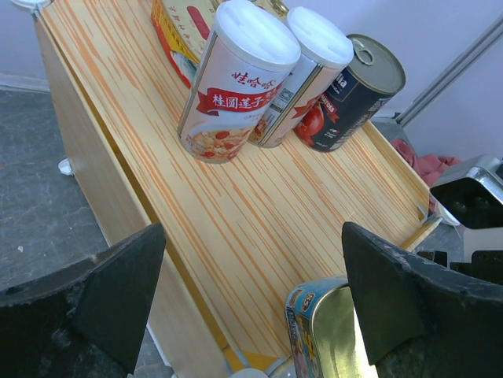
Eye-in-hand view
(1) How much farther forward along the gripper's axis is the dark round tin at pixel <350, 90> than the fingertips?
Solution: 171 millimeters
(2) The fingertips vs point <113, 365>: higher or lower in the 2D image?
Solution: higher
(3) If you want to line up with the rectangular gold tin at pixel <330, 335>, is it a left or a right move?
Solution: right
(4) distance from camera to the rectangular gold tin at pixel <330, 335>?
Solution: 132 millimeters
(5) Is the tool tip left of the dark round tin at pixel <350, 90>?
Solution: yes
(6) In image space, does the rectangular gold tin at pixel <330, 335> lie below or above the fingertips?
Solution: below
